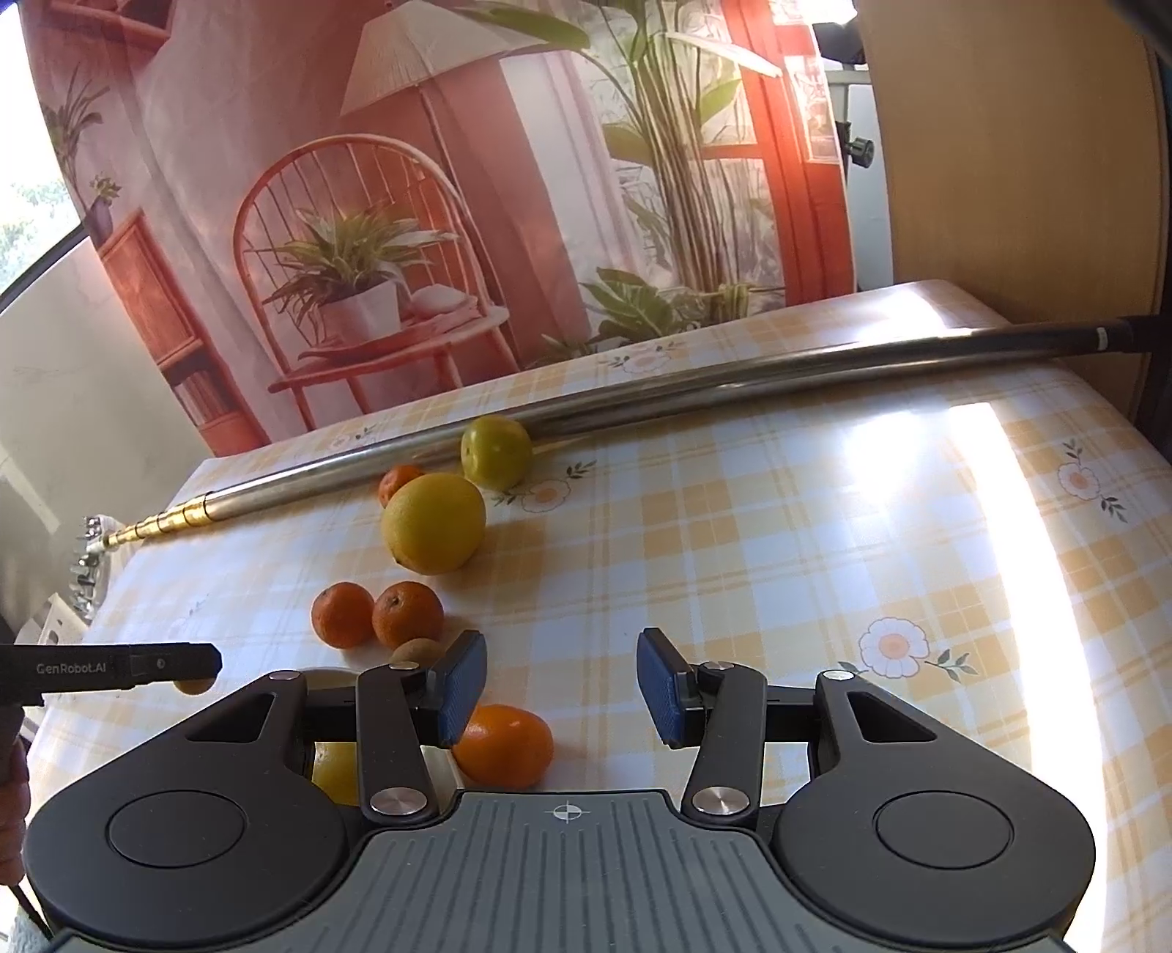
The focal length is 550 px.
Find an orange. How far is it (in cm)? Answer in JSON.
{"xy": [339, 613], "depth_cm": 27.5}
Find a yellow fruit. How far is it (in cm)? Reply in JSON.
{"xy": [433, 524], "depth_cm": 28.4}
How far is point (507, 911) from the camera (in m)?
0.041
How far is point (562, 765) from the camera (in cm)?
20.5
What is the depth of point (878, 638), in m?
0.197
